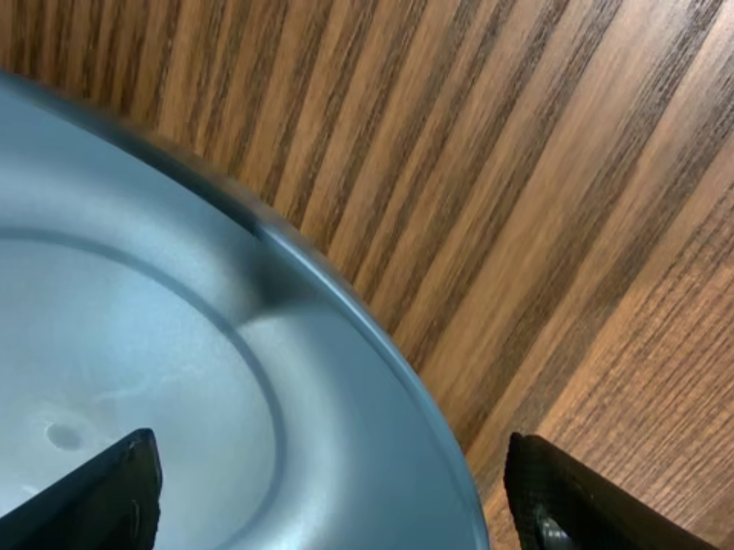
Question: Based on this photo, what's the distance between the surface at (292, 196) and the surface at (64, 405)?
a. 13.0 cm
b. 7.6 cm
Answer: b

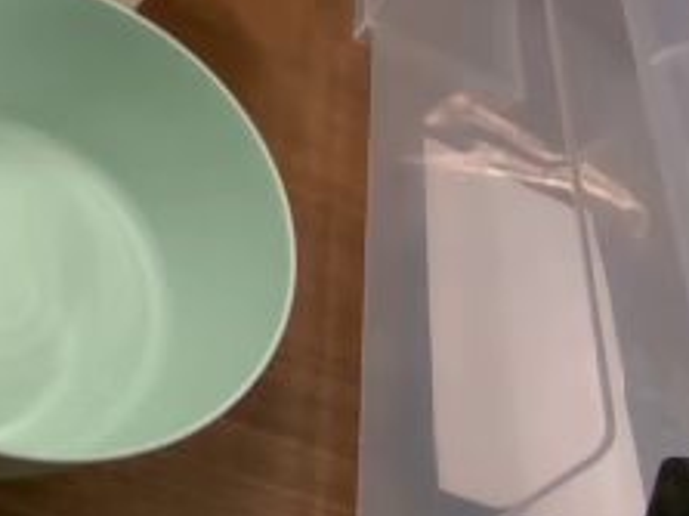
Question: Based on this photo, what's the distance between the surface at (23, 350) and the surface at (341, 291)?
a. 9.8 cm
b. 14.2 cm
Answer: a

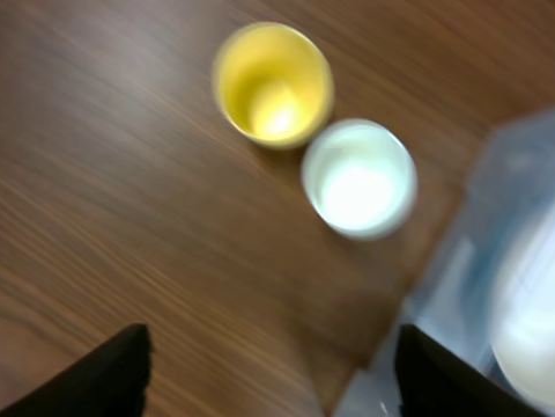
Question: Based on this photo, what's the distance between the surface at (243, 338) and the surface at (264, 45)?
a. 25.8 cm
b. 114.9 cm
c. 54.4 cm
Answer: a

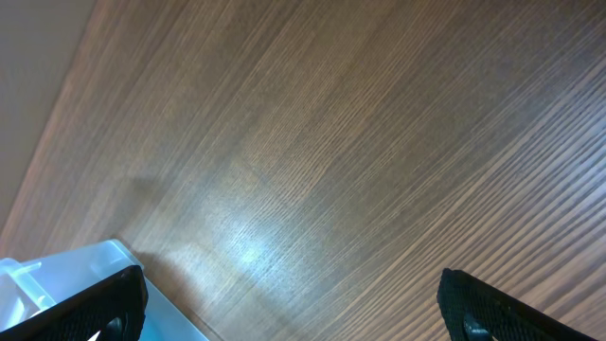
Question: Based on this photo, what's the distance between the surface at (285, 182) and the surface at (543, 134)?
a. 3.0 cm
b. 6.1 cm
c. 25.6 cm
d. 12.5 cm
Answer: c

